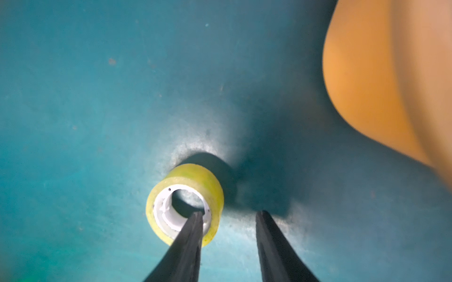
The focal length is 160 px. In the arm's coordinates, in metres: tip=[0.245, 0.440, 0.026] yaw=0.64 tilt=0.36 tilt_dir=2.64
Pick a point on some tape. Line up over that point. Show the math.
Tape: pixel (195, 178)
Going straight down, the gripper lands at: (228, 214)
Gap right in the picture ~ -0.016 m
Gap up in the picture ~ 0.028 m
Picture right, in the arm's axes = (cos(yaw), sin(yaw)) = (cos(0.64), sin(0.64)) = (0.802, 0.597)
Picture up, in the arm's axes = (-sin(yaw), cos(yaw)) = (-0.597, 0.802)
Move = gap right * picture right + gap up * picture up = -0.016 * (0.802, 0.597) + 0.028 * (-0.597, 0.802) = (-0.030, 0.013) m
Goal = tip + move = (0.245, 0.440) + (-0.030, 0.013) = (0.215, 0.453) m
Distance to move = sqrt((-0.030)**2 + 0.013**2) = 0.033 m
Lined up before moving (within 0.02 m)? 0.033 >= 0.02, so no
